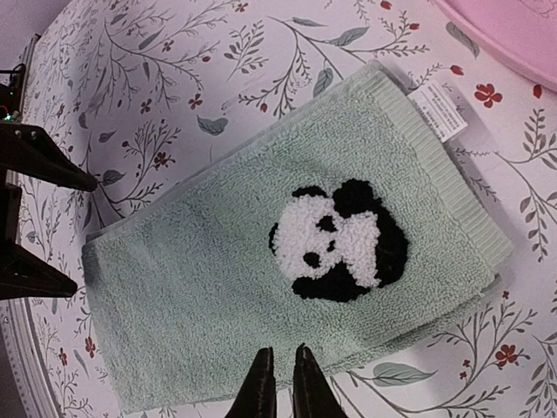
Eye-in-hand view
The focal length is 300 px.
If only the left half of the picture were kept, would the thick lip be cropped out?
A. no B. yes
B
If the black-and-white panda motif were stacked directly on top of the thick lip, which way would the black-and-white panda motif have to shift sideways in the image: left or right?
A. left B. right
B
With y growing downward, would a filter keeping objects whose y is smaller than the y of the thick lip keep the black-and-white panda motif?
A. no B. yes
A
